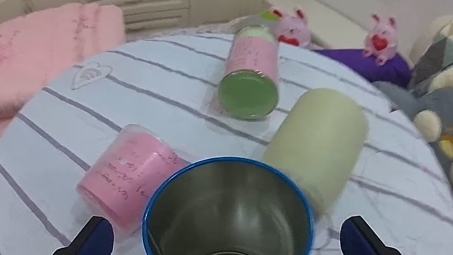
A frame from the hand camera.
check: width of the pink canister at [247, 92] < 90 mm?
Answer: yes
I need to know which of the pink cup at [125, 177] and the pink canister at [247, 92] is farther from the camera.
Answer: the pink canister
